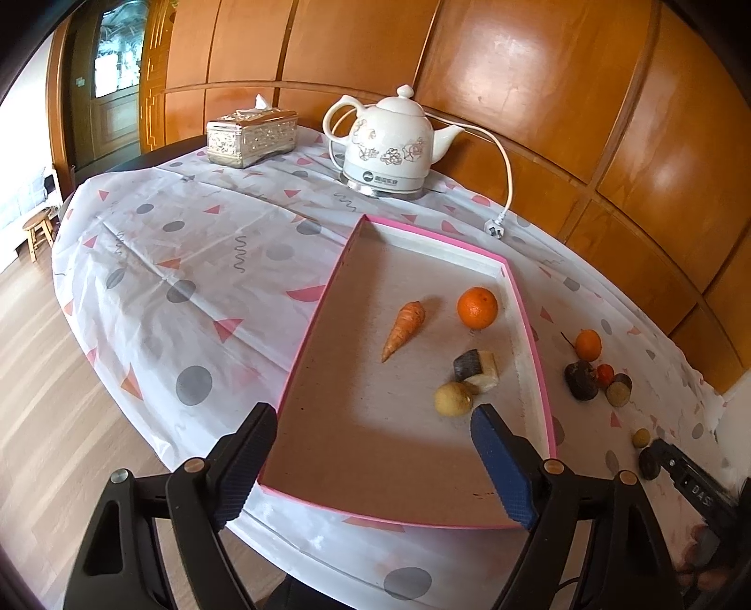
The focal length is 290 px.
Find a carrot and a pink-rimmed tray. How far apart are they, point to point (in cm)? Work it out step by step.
Carrot: at (404, 329), depth ≈ 23.0 cm
Pink-rimmed tray: at (310, 329), depth ≈ 19.6 cm
Difference in the image plane ≈ 6.8 cm
Depth difference = 23.0 − 19.6 = 3.4 cm
Straight-line distance = √(difference in the image plane² + depth difference²) = √(6.8² + 3.4²) = 7.6 cm
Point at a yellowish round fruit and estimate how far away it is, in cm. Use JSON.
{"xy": [453, 399], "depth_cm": 18.5}
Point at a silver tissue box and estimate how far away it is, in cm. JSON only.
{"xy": [251, 136], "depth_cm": 41.8}
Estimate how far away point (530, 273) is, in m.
0.374
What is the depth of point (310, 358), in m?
0.207
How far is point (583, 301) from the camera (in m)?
0.371
